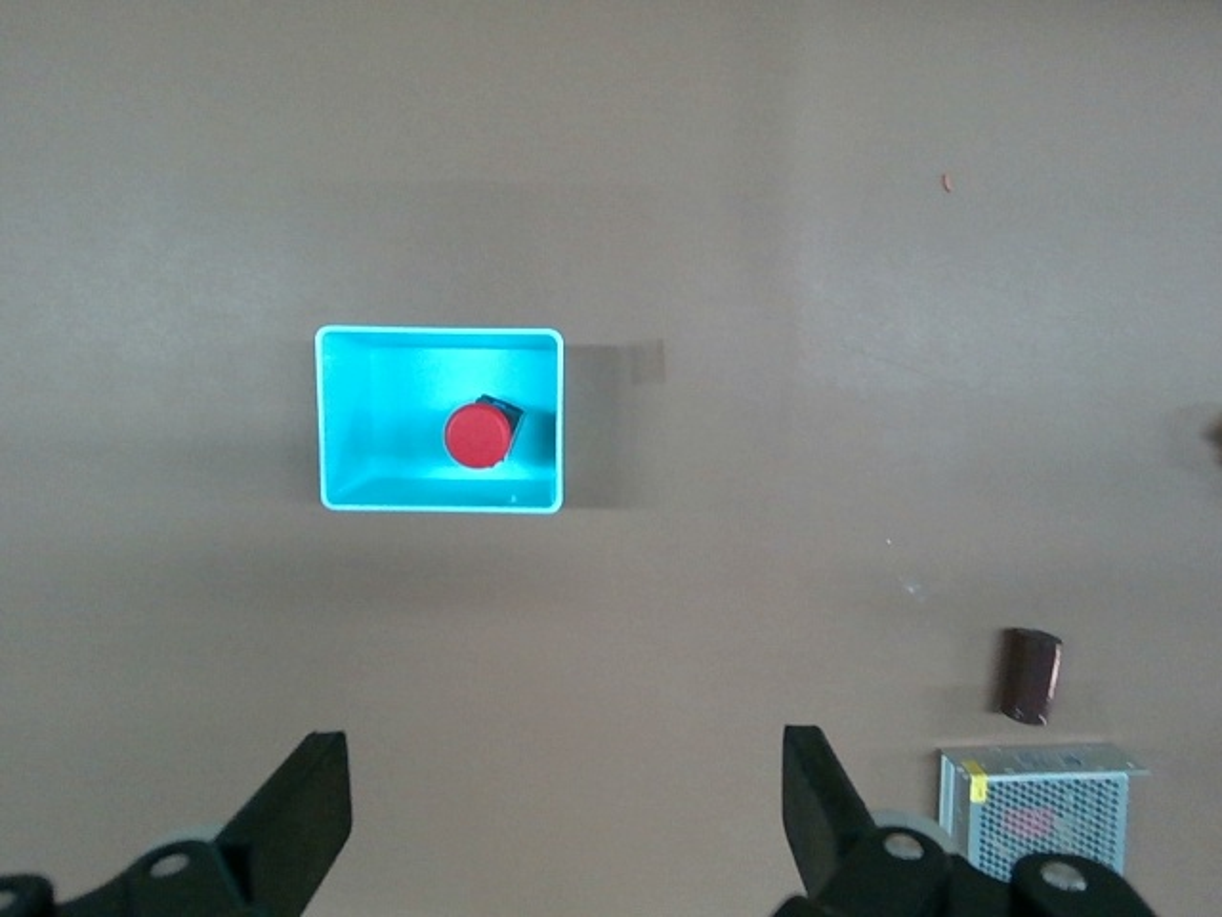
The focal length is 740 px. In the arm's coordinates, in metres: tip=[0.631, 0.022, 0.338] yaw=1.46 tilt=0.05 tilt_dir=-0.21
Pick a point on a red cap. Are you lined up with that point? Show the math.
Red cap: pixel (478, 428)
Spot straight below the gripper: (604, 488)
Gap right in the image ≈ -0.069 m
Gap up in the image ≈ 0.050 m
Image right, in the arm's axes = (cos(yaw), sin(yaw)) = (cos(1.46), sin(1.46)) = (0.111, 0.994)
Image up, in the arm's axes = (-sin(yaw), cos(yaw)) = (-0.994, 0.111)
Move = gap right × image right + gap up × image up = -0.069 × (0.111, 0.994) + 0.050 × (-0.994, 0.111) = (-0.057, -0.063) m
New position = tip + move = (0.631, 0.022) + (-0.057, -0.063) = (0.574, -0.041) m
Distance to move = √((-0.057)² + (-0.063)²) = 0.085 m
Lined up (within 0.02 m)? 0.085 ≥ 0.02, so no
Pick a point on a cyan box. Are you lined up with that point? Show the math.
Cyan box: pixel (392, 383)
Spot straight below the gripper: (604, 488)
Gap right in the image ≈ -0.140 m
Gap up in the image ≈ 0.076 m
Image right, in the arm's axes = (cos(yaw), sin(yaw)) = (cos(1.46), sin(1.46)) = (0.111, 0.994)
Image up, in the arm's axes = (-sin(yaw), cos(yaw)) = (-0.994, 0.111)
Move = gap right × image right + gap up × image up = -0.140 × (0.111, 0.994) + 0.076 × (-0.994, 0.111) = (-0.091, -0.131) m
New position = tip + move = (0.631, 0.022) + (-0.091, -0.131) = (0.540, -0.109) m
Distance to move = √((-0.091)² + (-0.131)²) = 0.160 m
Lined up (within 0.02 m)? 0.160 ≥ 0.02, so no
